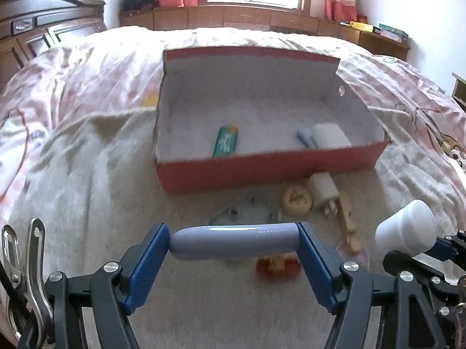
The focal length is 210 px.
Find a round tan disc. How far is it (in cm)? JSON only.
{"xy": [297, 201], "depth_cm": 19.6}
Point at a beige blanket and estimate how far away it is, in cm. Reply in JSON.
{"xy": [96, 213], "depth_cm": 17.8}
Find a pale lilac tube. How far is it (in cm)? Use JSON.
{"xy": [232, 242], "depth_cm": 9.9}
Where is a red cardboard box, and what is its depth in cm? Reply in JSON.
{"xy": [266, 172], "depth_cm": 20.2}
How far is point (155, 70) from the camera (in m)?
0.41
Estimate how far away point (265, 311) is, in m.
0.14
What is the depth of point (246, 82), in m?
0.30
